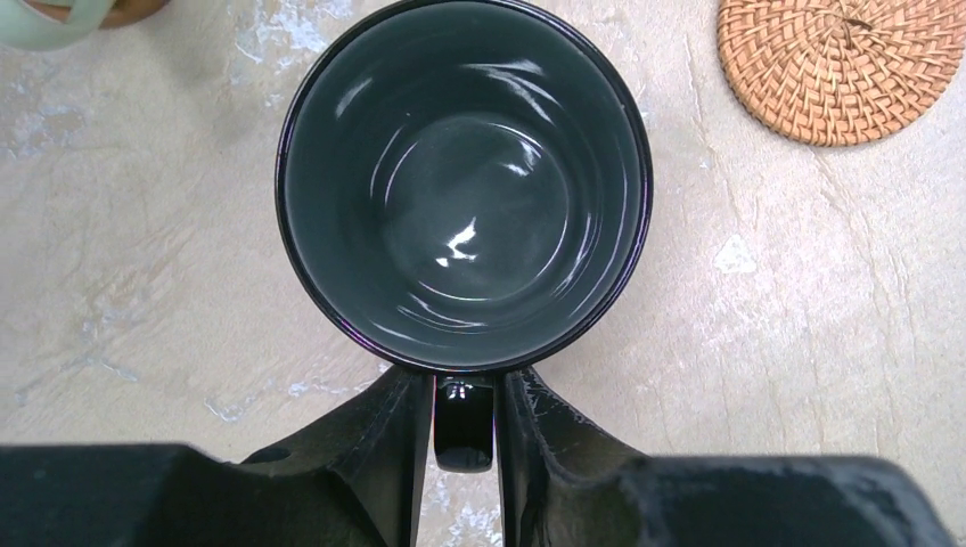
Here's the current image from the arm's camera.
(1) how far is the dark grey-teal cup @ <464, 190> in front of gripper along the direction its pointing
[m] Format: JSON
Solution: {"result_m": 0.041}
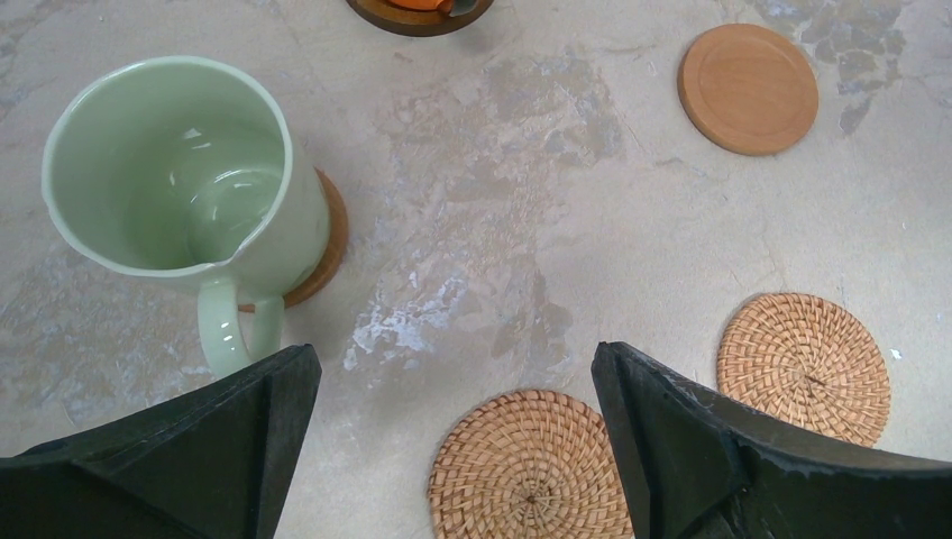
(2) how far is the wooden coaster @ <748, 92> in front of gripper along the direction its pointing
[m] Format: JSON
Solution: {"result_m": 0.206}
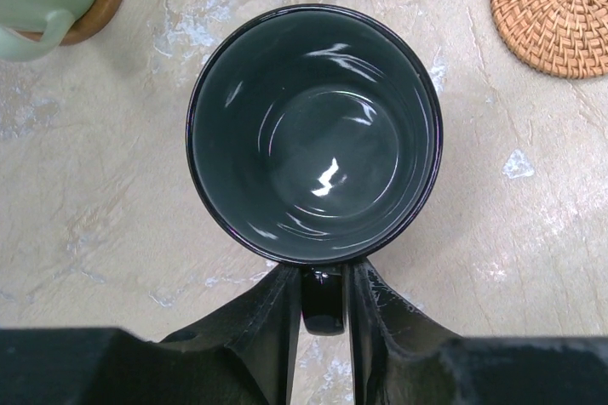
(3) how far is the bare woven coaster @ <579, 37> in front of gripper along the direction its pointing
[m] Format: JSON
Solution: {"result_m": 0.121}
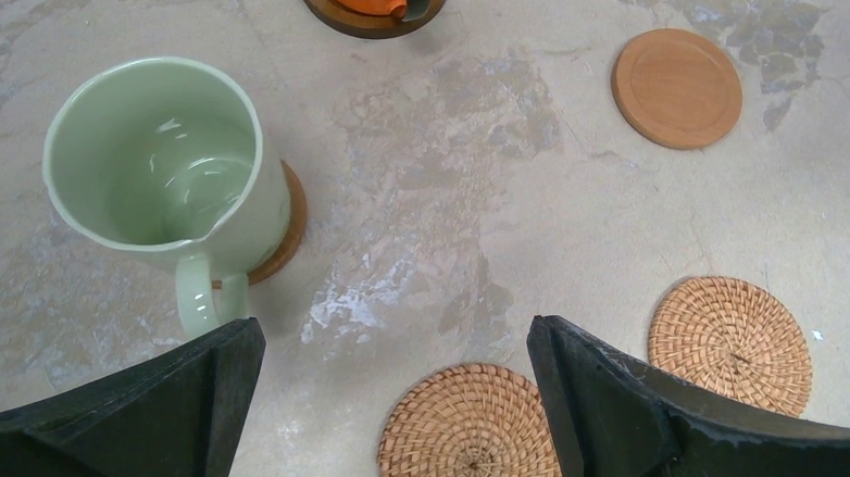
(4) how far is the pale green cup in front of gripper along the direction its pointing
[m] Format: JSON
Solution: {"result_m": 0.120}
